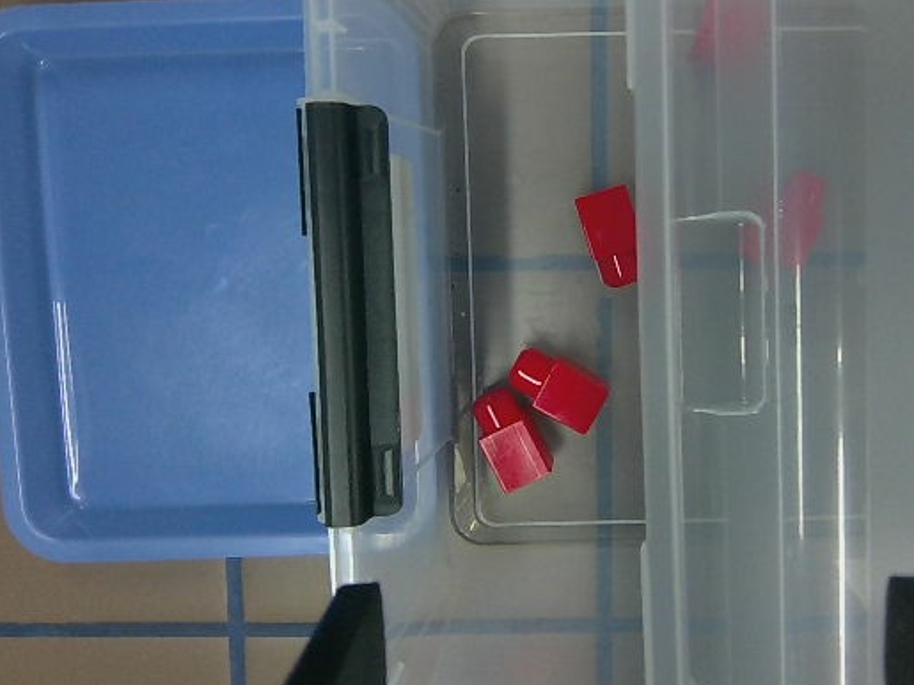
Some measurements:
Which side of the fingers is the red block located at (567, 394) on, and how far over? Answer in a sentence. -> It comes to 14 mm to the left.
Along the gripper's pointing direction, would the red block located at (567, 394) lie beyond a 800 mm advance? Write 1 for yes and 0 for no. -> 0
